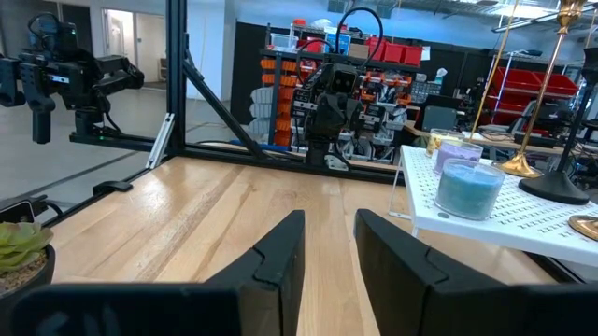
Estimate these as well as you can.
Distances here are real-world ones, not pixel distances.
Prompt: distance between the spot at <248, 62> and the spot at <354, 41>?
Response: Roughly 2.60m.

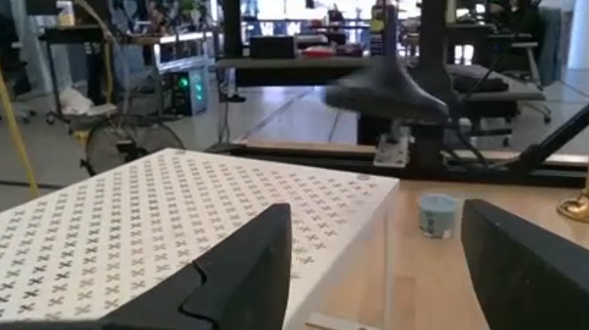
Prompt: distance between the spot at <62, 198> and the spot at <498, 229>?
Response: Roughly 0.31m.

